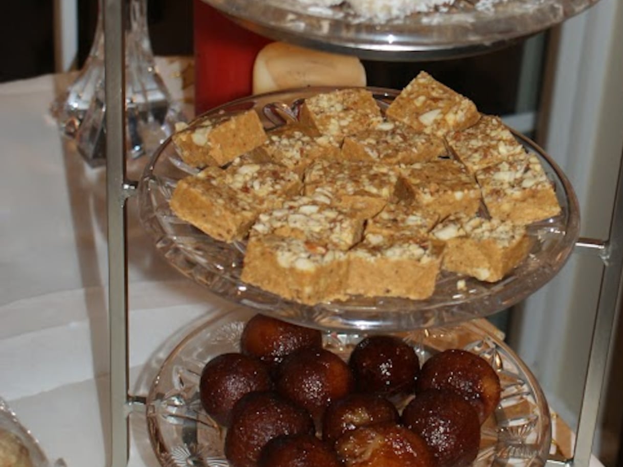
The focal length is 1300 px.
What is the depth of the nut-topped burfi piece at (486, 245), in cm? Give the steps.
Edge pixels: (431, 235), (527, 255)
True size ≈ 6.4 cm
Apparent size = √((527 − 431)² + (255 − 235)²) = 98 px
Distance from the camera = focal length × true size / apparent size = 1300 × 6.4 / 98 = 84.9 cm
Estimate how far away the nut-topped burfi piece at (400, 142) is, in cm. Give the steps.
Edge pixels: (343, 139), (445, 154)
True size ≈ 7.7 cm
Apparent size = √((445 − 343)² + (154 − 139)²) = 103 px
Distance from the camera = focal length × true size / apparent size = 1300 × 7.7 / 103 = 97.2 cm
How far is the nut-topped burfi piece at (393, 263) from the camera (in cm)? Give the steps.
Edge pixels: (347, 267), (440, 267)
True size ≈ 5.9 cm
Apparent size = 440 − 347 = 93 px
Distance from the camera = focal length × true size / apparent size = 1300 × 5.9 / 93 = 82.5 cm
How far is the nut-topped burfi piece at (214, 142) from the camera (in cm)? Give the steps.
Edge pixels: (179, 155), (262, 124)
True size ≈ 6.6 cm
Apparent size = √((262 − 179)² + (155 − 124)²) = 89 px
Distance from the camera = focal length × true size / apparent size = 1300 × 6.6 / 89 = 96.4 cm
